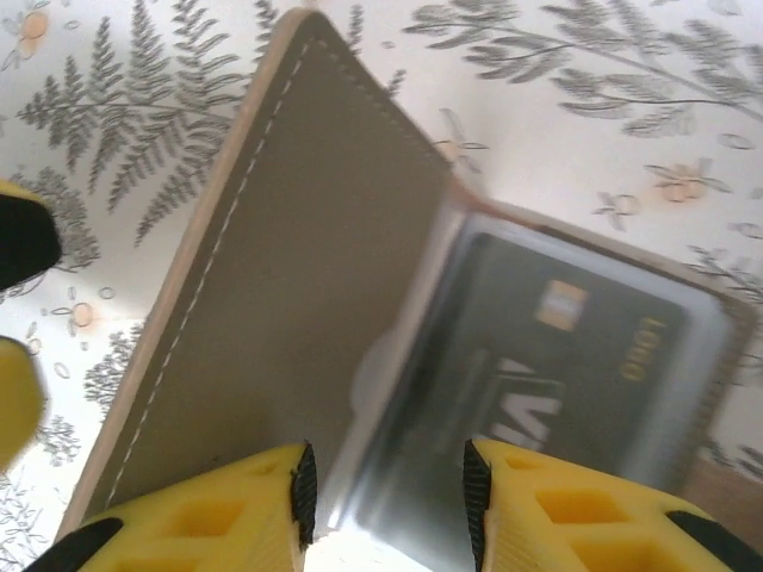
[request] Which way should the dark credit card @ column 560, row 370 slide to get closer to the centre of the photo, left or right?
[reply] left
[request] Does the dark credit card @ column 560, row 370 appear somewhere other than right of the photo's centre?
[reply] no
